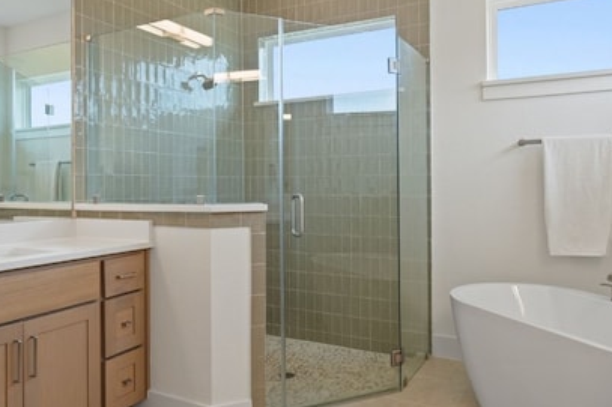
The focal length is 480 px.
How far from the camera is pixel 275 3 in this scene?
3.60 m

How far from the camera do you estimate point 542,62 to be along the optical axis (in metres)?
2.84

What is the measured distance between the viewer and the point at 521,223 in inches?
113

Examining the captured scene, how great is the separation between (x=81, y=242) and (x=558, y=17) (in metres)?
2.90

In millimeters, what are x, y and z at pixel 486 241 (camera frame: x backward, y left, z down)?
(-2969, -1099, 225)

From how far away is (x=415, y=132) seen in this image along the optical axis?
117 inches

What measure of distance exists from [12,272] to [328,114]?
5.76 ft

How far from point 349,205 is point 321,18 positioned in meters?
1.49

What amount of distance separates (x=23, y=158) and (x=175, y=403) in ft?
4.59

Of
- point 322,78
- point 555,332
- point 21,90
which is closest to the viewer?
point 555,332

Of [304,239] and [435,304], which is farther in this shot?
[435,304]

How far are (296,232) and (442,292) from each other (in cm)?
113

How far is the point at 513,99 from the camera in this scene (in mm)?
2847

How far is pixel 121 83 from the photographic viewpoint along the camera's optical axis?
2.64m

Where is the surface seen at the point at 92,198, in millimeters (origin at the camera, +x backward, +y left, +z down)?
(-2535, 1144, -27)

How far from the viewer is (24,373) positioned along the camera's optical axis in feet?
5.63

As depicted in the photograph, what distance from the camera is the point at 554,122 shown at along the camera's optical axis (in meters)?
2.76

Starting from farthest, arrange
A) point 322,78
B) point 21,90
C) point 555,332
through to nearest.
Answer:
point 322,78 → point 21,90 → point 555,332

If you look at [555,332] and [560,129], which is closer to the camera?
[555,332]

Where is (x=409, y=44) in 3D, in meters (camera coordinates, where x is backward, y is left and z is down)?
(-3.05, -0.66, -1.02)

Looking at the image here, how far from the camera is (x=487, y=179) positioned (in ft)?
9.66

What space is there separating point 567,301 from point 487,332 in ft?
2.40

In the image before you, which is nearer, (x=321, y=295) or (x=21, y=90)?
(x=21, y=90)
